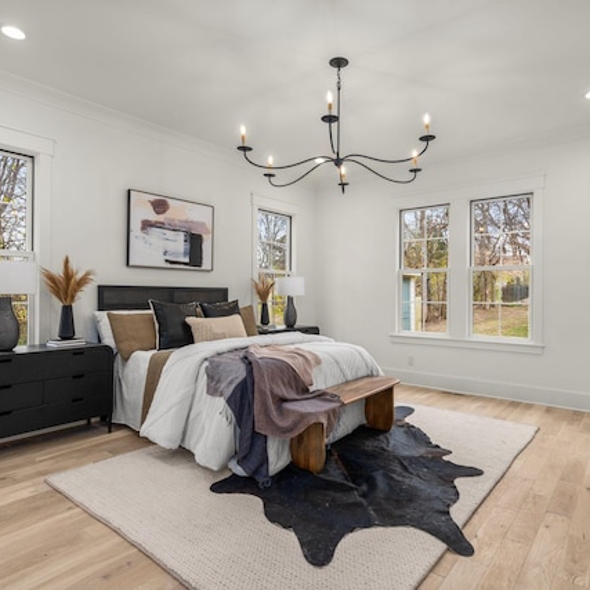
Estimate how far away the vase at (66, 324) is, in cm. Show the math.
Endpoints: (66, 304), (66, 340)
Real size ≈ 27.9 cm
Size in the image = 340 − 304 = 36 px
Focal length ≈ 440 px
Distance from the camera = focal length × real size ÷ size in the image = 440 × 27.9 ÷ 36 = 341.0 cm
